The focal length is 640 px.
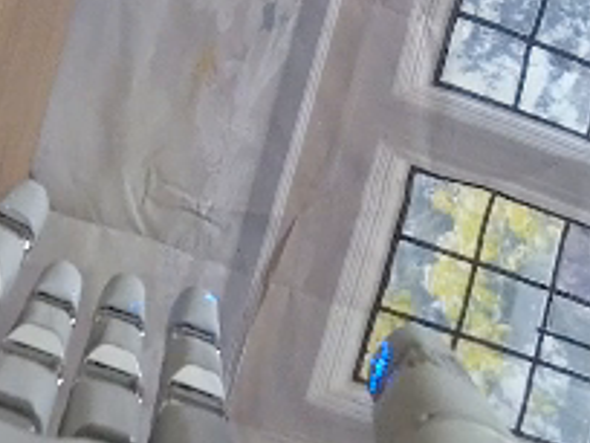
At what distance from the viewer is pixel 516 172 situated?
558mm

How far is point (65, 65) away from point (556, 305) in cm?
41.9

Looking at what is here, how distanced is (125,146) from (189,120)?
0.172ft

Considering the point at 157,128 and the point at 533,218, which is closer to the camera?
the point at 157,128

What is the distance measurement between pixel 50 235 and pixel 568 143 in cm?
40.9

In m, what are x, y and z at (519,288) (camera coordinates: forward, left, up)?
(0.547, -0.164, -0.051)

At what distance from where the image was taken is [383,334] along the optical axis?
1.679ft

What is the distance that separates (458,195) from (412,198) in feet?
0.119

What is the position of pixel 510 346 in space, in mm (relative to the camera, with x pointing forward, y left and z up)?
(539, -157, -91)

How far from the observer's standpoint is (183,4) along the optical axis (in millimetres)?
515

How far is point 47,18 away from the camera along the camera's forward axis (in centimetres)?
42.5

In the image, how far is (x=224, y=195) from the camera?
0.498m

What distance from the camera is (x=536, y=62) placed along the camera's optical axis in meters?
0.576

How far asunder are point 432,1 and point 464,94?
0.071 metres

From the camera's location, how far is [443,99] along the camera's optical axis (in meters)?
0.549

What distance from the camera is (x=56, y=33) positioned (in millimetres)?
458

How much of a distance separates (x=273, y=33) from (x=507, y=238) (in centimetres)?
23.3

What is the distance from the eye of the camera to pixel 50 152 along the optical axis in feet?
1.559

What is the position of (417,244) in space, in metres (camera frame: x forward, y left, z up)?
(0.528, -0.087, -0.019)
